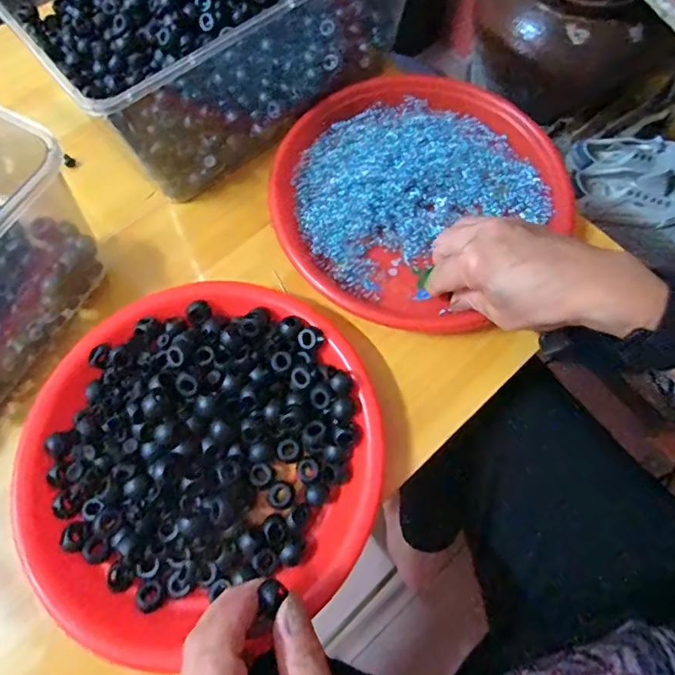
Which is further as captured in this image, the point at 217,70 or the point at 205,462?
the point at 217,70

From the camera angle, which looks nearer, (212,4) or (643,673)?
(643,673)

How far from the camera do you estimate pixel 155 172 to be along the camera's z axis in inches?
16.50

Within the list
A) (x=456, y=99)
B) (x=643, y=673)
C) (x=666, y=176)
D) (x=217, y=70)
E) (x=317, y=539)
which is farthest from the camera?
(x=666, y=176)

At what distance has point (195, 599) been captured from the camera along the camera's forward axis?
34.2 cm

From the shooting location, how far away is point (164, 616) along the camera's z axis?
337 mm

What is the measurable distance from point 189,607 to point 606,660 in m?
0.230

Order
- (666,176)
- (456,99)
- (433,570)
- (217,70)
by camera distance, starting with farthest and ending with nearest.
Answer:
(666,176) → (433,570) → (456,99) → (217,70)

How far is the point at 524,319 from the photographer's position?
1.043 ft

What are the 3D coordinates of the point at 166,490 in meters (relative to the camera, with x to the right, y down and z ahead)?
(-0.105, 0.091, 0.338)

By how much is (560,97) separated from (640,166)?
0.193m

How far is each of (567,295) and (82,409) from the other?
323mm

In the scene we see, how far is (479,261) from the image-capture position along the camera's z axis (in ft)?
1.024

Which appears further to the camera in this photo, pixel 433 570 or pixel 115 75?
pixel 433 570

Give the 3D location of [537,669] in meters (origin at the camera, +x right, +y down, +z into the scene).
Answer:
(0.103, 0.167, 0.290)

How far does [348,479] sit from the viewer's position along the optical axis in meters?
0.357

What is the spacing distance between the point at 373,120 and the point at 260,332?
223 mm

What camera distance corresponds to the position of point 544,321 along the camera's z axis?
0.311m

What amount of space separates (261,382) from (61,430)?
136 millimetres

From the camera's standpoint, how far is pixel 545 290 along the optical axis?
30.2cm

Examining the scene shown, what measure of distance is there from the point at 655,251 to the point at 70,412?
0.952m

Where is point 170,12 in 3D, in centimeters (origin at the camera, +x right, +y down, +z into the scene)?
(-14.1, -27.5, 40.8)

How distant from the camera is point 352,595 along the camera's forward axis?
32.98 inches
